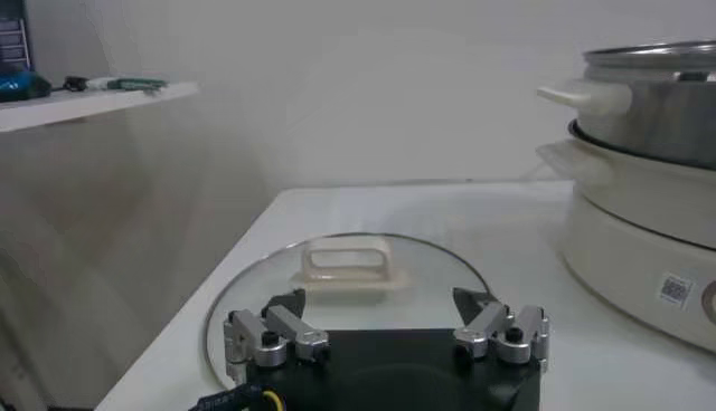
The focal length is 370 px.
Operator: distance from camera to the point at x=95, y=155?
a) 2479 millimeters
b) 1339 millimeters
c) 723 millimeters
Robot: c)
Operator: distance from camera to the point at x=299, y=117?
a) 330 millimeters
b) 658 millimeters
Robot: b)
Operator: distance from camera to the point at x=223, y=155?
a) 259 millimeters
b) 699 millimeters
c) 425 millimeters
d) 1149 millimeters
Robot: b)
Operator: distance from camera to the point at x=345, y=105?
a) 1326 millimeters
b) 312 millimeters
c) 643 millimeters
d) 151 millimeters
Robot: c)
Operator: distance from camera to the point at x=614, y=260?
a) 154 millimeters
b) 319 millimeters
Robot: b)
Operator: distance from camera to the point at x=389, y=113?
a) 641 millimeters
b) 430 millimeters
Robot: a)
